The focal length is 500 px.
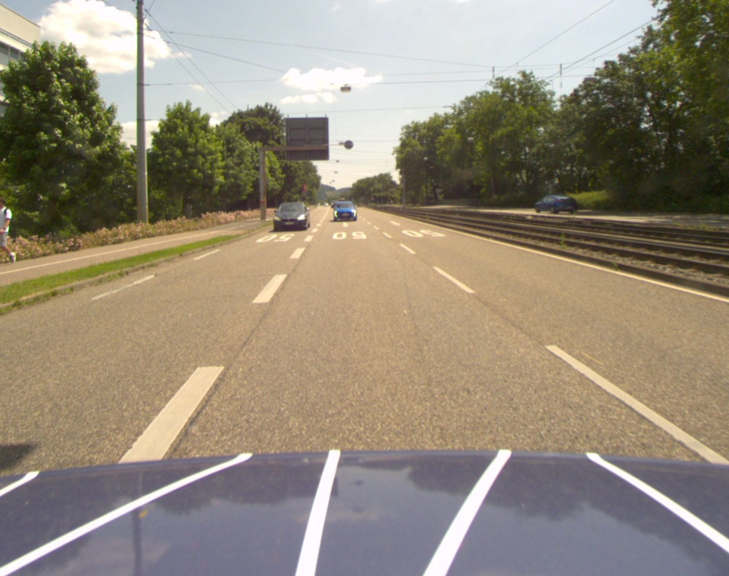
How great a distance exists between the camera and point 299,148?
38.7 m

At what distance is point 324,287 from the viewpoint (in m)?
9.74

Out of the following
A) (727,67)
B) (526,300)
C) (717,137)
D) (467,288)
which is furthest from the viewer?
(717,137)

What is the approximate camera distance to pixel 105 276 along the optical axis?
11111mm

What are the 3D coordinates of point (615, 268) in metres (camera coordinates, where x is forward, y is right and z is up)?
(11.54, 5.49, 0.49)

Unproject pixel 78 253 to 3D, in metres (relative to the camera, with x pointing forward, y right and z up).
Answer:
(16.85, -9.90, 1.19)

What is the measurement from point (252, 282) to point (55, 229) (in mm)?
11524

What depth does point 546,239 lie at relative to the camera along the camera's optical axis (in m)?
19.9

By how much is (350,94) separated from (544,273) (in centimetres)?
2248

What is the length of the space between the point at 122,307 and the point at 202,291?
163cm

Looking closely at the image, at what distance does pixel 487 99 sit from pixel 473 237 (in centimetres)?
5618

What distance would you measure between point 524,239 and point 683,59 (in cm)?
1740

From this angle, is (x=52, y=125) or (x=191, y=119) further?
(x=191, y=119)

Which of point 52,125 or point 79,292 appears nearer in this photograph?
point 79,292

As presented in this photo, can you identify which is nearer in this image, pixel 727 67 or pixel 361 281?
pixel 361 281

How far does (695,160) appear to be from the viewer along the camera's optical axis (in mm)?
33340

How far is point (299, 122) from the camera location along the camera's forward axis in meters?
39.0

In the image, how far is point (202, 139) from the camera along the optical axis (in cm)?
2798

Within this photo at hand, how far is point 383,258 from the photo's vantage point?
14555 mm

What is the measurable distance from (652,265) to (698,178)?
3233 cm

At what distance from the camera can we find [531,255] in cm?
1459

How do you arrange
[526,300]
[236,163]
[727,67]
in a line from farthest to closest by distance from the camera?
[236,163]
[727,67]
[526,300]

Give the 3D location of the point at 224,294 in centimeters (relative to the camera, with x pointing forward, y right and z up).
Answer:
(916, -257, -10)
